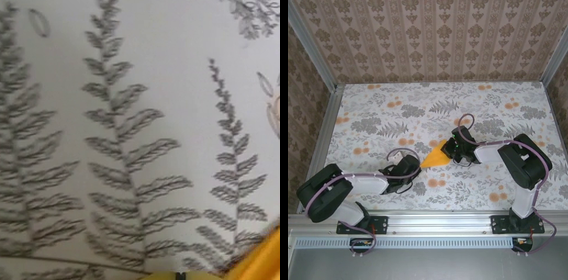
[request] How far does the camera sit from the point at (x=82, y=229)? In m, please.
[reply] 0.085
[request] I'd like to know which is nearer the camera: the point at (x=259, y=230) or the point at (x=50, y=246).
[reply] point at (x=50, y=246)
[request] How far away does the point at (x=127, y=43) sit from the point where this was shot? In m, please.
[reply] 0.088
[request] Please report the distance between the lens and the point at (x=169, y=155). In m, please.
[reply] 0.095
